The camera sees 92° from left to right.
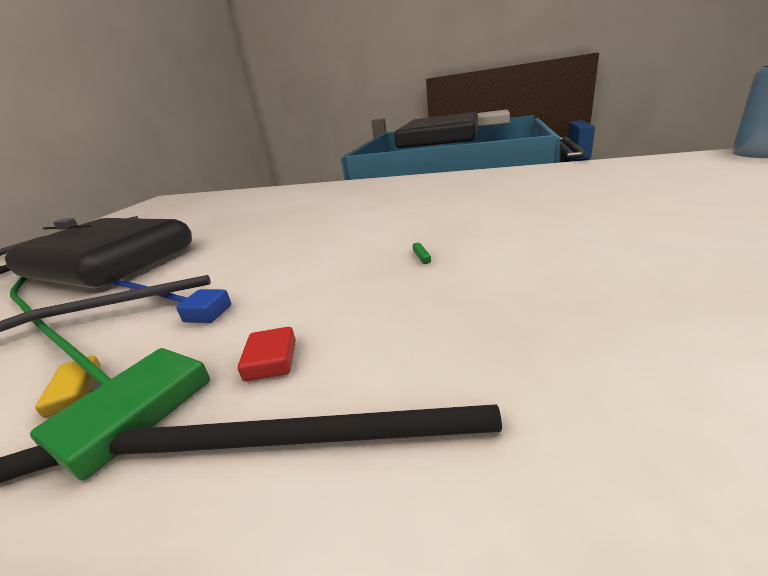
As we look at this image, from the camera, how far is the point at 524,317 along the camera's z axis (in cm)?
32.8

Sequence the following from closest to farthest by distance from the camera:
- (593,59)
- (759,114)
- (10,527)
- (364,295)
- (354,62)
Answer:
(10,527) < (364,295) < (759,114) < (593,59) < (354,62)

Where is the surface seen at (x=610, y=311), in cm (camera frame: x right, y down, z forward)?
(19.6, 2.0, 31.9)

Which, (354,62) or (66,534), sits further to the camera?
(354,62)

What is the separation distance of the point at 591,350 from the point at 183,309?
38.5cm

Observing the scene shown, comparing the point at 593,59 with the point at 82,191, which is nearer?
the point at 82,191

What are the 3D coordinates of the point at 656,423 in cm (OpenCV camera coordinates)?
(16.1, 8.0, 21.8)

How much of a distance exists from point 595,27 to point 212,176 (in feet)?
6.49

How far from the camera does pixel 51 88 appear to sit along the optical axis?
120.4 centimetres

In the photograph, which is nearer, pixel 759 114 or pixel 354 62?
pixel 759 114

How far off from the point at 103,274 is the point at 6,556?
1.249ft

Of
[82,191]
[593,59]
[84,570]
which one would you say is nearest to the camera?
[84,570]

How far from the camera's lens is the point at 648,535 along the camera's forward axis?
16.8cm

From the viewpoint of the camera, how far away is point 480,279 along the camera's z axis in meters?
0.40

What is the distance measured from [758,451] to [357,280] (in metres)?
0.35

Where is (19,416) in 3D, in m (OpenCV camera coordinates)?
(-0.296, 0.104, 0.300)

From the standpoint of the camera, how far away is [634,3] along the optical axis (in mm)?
1638

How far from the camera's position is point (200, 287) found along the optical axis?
18.82 inches

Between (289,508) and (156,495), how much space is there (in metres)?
0.09

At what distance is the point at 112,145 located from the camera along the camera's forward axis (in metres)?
1.40

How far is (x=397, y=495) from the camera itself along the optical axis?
0.20m

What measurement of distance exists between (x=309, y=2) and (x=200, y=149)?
963 millimetres

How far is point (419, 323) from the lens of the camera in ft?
1.12
